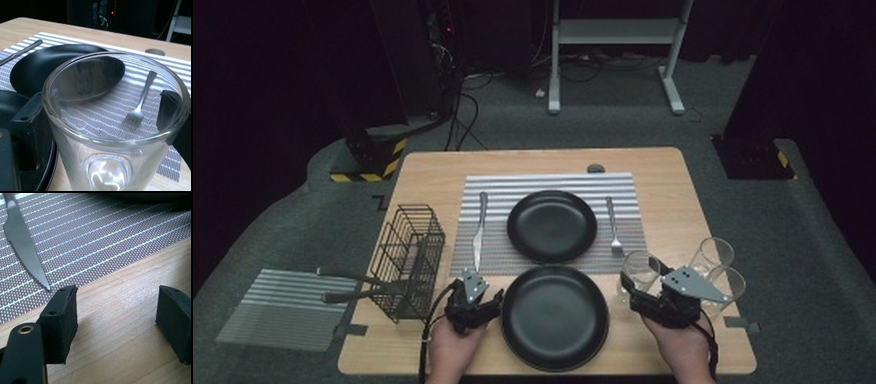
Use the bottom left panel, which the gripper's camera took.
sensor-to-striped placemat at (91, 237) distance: 15.5 cm
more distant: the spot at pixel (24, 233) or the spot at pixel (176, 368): the spot at pixel (24, 233)
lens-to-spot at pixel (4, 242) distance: 16.3 cm
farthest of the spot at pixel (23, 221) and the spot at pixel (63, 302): the spot at pixel (23, 221)
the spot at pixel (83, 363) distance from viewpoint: 9.8 cm
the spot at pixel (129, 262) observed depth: 13.4 cm
